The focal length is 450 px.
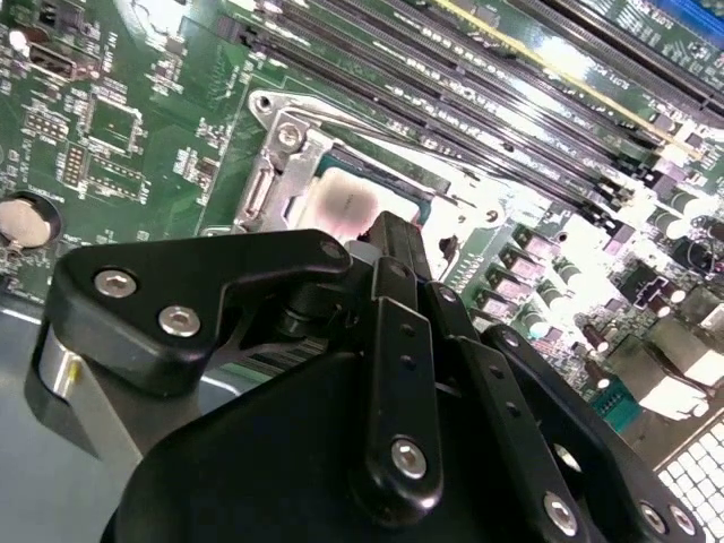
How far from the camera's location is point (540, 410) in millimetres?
108

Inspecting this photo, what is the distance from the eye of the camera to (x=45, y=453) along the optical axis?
0.22m

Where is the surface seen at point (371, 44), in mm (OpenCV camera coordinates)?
(4, -72, 144)

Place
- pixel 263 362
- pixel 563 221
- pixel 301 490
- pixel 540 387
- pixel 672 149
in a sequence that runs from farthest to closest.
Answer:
1. pixel 263 362
2. pixel 563 221
3. pixel 672 149
4. pixel 540 387
5. pixel 301 490

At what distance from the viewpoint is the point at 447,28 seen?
143 mm

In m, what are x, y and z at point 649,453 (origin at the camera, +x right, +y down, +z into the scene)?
(0.131, 0.084, 0.200)

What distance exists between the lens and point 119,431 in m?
0.07

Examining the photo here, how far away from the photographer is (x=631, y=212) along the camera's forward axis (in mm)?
159

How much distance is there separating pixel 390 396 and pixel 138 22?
14.3 cm

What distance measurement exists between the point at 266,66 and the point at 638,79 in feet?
0.41

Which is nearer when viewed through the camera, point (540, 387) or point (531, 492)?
point (531, 492)

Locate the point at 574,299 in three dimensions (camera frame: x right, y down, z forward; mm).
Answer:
(94, 14, 195)

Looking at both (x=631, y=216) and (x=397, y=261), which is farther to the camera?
(x=631, y=216)

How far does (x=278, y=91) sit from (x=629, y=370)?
188 mm

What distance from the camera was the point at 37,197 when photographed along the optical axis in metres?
0.17

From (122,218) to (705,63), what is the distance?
21.7 centimetres

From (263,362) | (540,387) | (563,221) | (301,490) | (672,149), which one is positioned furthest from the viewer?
(263,362)

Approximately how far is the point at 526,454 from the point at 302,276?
2.32 inches

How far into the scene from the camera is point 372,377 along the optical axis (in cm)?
7.8

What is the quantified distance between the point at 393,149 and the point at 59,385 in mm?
124

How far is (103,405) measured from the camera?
0.225 feet

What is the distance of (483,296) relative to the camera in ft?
0.62

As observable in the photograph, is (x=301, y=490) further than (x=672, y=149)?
No
